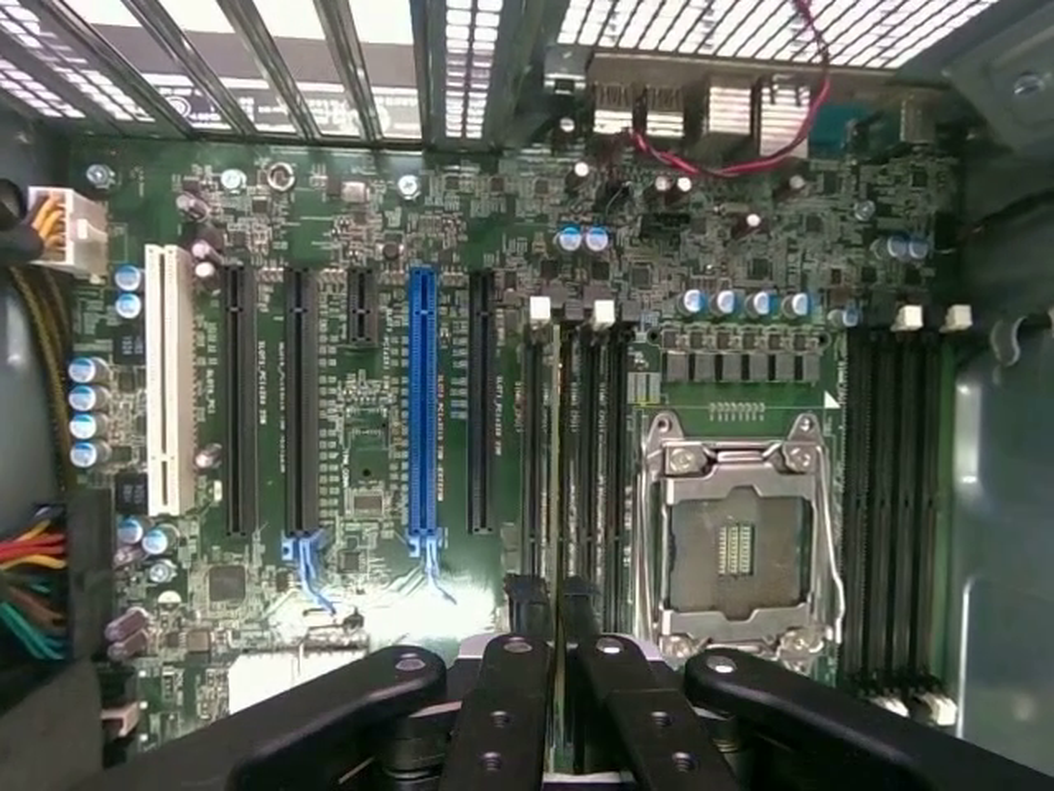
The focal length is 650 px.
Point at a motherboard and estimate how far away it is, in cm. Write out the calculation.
Location: (389, 386)
Opposite edges: (78, 444), (851, 452)
Size in pixels = √((851 − 78)² + (452 − 444)²) = 773 px
Actual size ≈ 27.2 cm
Distance from the camera = focal length × actual size ÷ size in pixels = 650 × 27.2 ÷ 773 = 22.9 cm
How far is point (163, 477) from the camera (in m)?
0.206
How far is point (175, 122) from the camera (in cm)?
20.3
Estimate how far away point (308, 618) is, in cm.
22.5
